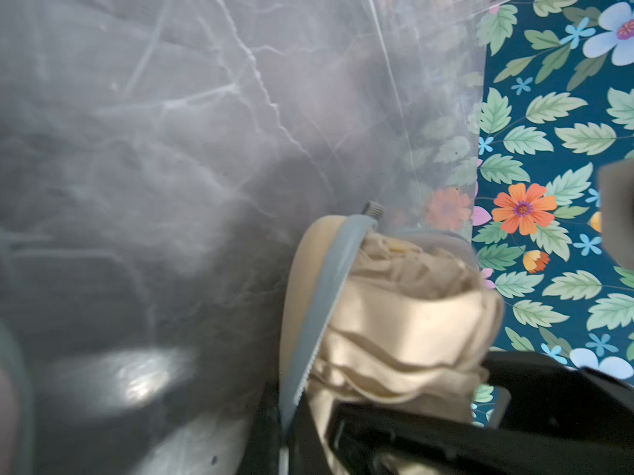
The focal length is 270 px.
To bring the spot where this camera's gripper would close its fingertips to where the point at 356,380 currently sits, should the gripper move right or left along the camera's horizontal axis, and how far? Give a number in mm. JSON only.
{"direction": "right", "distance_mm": 23}

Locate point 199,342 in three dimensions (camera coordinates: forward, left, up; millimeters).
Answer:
(90, 42, -35)

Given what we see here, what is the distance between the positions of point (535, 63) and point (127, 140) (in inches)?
26.77

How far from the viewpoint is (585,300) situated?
0.50 m

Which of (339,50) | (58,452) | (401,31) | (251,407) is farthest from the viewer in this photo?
(401,31)

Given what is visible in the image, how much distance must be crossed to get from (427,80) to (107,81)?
0.930ft

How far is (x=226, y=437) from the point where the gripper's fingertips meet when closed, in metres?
0.04

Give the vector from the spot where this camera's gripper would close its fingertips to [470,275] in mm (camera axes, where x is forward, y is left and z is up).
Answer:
(5, -63, 39)

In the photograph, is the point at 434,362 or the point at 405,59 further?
the point at 405,59

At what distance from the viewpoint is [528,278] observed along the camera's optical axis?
0.55 m

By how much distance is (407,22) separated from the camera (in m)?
0.22

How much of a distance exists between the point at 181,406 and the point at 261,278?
2.00 inches

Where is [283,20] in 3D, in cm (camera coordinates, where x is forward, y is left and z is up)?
(11.2, 1.5, 8.6)

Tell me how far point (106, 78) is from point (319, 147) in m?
0.09

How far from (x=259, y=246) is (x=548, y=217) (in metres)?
0.60

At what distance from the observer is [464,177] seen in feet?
1.45

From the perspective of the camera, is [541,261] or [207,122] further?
[541,261]

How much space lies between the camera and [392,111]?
0.691 ft

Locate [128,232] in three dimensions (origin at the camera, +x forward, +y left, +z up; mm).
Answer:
(70, 53, 1)

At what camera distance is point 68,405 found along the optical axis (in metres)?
0.06

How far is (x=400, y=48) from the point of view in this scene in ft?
0.70

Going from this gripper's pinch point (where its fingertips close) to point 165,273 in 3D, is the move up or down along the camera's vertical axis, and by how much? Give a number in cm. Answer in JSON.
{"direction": "up", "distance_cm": 4.1}

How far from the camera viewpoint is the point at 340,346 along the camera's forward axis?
0.287ft

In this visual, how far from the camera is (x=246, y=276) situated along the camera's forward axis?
0.346 feet

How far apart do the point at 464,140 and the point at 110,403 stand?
1.568ft

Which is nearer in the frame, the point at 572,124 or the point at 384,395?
the point at 384,395

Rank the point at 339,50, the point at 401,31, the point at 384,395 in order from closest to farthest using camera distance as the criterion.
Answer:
the point at 384,395, the point at 339,50, the point at 401,31
